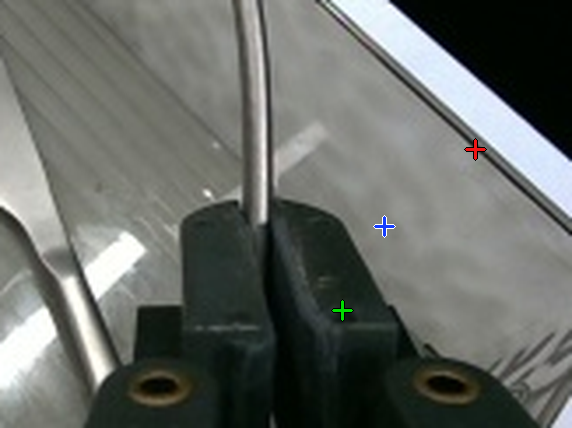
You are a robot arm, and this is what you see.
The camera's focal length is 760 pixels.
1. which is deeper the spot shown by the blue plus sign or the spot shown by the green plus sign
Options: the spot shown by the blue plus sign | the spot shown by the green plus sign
the spot shown by the blue plus sign
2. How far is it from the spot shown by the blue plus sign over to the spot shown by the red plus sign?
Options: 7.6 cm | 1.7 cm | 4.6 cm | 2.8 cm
4.6 cm
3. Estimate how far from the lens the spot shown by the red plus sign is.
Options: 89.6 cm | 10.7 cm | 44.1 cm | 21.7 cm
21.7 cm
